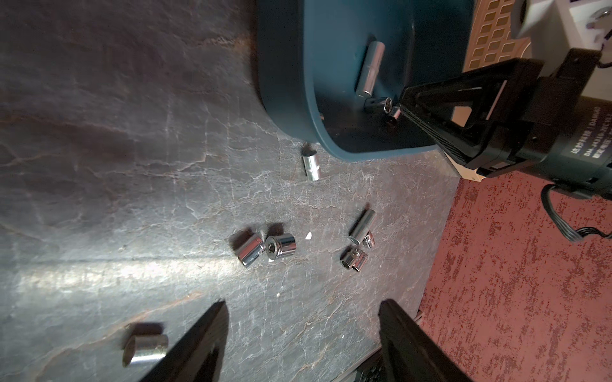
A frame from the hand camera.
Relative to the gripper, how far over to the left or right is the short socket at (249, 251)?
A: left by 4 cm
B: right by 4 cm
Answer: A
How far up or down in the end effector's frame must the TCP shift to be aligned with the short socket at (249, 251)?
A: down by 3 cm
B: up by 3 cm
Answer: A
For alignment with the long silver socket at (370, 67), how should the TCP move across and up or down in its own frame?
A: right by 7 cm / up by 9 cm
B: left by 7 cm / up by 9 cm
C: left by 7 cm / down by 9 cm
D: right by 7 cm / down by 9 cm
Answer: A
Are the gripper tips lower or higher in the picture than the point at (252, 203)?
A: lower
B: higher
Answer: A
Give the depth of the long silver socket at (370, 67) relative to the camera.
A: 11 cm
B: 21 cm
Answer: B
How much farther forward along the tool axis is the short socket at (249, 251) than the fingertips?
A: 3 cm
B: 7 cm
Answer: B
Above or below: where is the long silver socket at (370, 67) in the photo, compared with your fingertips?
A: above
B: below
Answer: A
